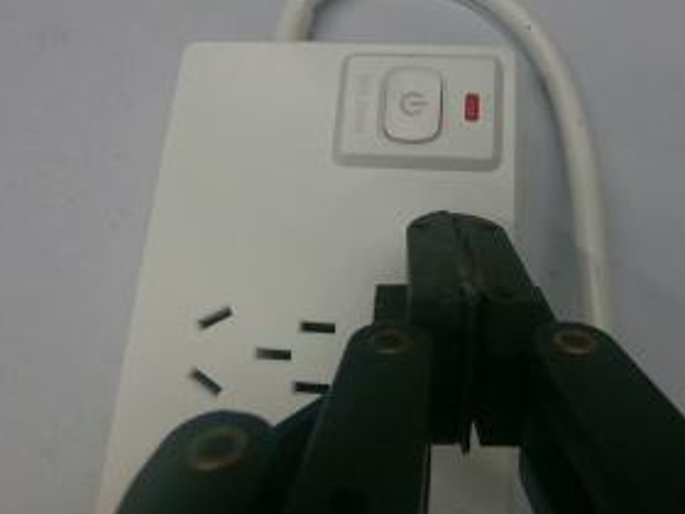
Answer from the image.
Considering only horizontal position, should the small red indicator seen at [473, 96] be moved right or left to be centred in the frame? Format: JSON -> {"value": "left"}
Is the 1 inch finger gap wide enough to fit the power button seen at [412, 108]? Format: JSON -> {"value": true}
where is the small red indicator seen at [473, 96] relative to the power button seen at [412, 108] in camera left/right, up/down, forward/back terms? Give it in inches. Use signs: + is left and up and forward. Format: JSON -> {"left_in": -0.6, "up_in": 0.1, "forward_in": 0.0}
